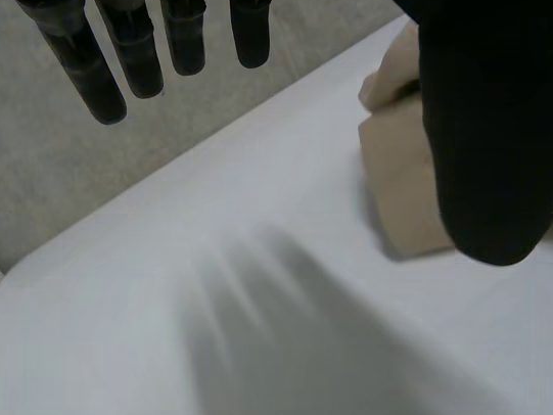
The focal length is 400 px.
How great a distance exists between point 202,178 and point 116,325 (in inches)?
9.13

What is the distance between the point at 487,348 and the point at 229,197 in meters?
0.276

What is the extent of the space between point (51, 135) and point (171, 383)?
492 millimetres

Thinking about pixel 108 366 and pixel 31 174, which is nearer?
pixel 108 366

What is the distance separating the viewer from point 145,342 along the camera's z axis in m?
0.251

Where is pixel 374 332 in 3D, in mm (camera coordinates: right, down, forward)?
(43, 56, 181)

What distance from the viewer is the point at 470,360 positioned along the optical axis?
15.2cm

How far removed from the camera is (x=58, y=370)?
0.923ft

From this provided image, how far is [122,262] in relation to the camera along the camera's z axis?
38.1 centimetres

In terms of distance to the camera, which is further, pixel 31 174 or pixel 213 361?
pixel 31 174

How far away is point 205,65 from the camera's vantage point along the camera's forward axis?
0.621 m

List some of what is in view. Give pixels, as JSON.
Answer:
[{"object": "tan shorts", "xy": [402, 187]}]

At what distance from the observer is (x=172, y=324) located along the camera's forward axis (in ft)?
0.834

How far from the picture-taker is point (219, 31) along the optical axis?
0.613 metres

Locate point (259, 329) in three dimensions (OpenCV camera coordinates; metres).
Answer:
(-0.009, 0.065, 0.215)

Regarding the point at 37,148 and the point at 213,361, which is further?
the point at 37,148

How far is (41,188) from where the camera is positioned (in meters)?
0.586

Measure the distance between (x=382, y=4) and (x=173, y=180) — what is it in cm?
48.3
